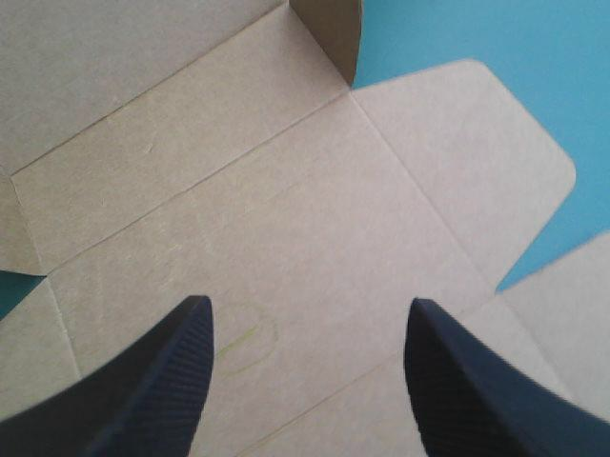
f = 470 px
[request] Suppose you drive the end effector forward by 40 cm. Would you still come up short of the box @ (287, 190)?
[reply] No.
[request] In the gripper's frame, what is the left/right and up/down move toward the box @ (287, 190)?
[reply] Shift 0.6 in left and 1.7 in down.
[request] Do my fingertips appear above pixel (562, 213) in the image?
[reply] No.
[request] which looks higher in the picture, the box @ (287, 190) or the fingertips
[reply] The box @ (287, 190) is higher in the picture.
